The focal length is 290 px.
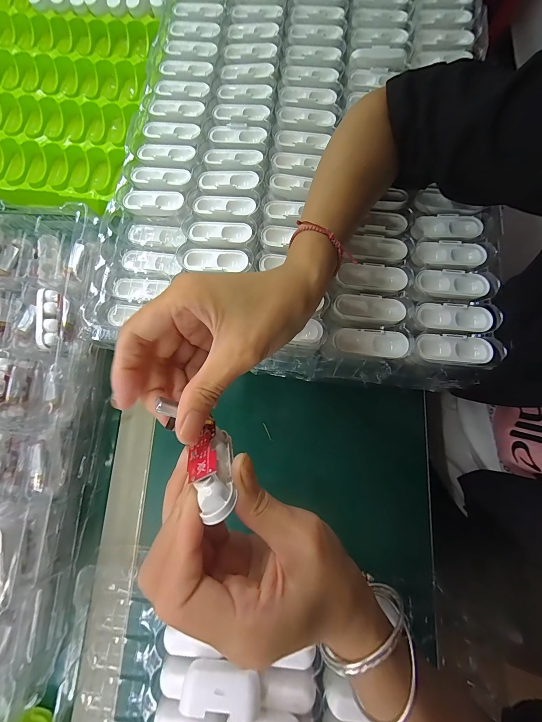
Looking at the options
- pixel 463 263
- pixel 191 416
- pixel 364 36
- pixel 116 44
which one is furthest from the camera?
pixel 116 44

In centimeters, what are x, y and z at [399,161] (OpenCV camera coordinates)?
(10.9, -17.1, 22.9)

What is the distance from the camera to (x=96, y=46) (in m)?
0.393

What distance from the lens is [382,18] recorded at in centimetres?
30.7

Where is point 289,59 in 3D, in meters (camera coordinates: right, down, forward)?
(0.022, -0.369, 0.310)

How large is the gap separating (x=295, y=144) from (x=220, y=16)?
21.6 centimetres

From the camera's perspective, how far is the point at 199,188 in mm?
293

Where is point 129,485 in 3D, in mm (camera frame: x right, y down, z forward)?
(-156, 130, 344)

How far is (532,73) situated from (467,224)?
0.130 m

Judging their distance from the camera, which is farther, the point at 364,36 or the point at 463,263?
the point at 364,36

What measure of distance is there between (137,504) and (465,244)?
17.10 inches

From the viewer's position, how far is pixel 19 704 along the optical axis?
0.282 m

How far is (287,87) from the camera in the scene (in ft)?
0.995

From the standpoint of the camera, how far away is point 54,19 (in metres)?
0.372

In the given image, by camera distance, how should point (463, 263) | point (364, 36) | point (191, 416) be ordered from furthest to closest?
point (364, 36)
point (463, 263)
point (191, 416)

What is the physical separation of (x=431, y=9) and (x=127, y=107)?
0.406m

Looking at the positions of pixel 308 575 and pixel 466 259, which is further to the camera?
pixel 466 259

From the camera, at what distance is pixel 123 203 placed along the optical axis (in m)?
0.292

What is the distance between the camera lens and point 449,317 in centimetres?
27.5

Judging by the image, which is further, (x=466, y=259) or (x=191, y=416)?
(x=466, y=259)

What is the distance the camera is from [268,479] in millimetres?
336

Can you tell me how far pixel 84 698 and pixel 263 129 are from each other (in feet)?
1.962

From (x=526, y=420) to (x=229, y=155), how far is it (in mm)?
390
